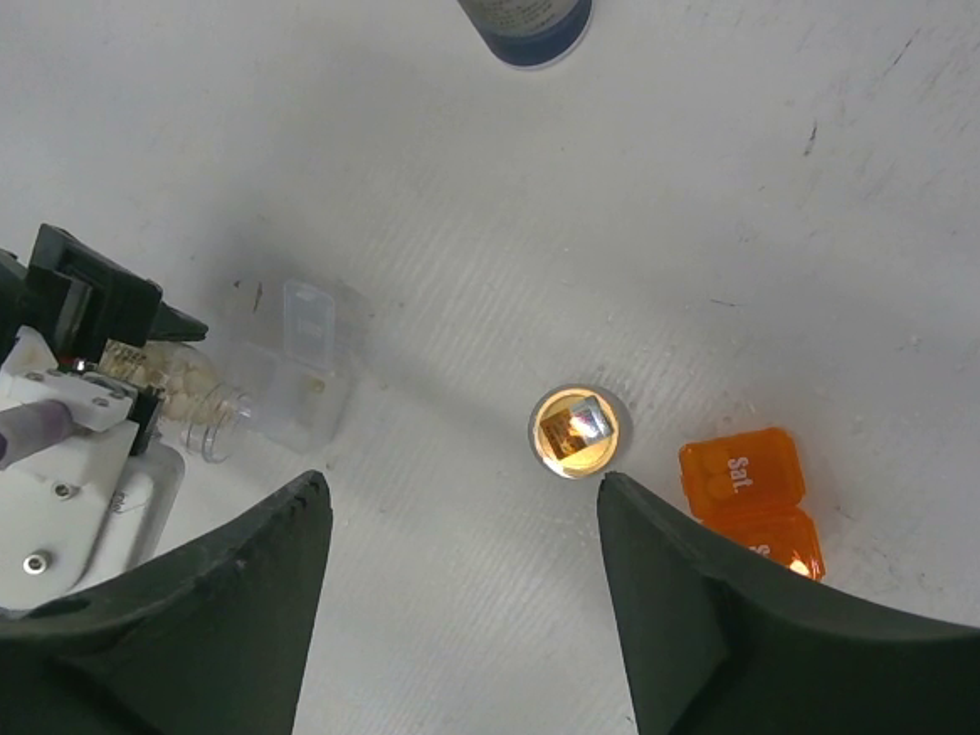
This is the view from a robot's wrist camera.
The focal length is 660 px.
Find: distance between gripper tips and the small orange two-cell box located at (x=743, y=483). Use inches.
Answer: approximately 5.1 in
Before grasping the small round tan vial located at (x=575, y=424), should you move the gripper right? Yes or no?
Answer: yes
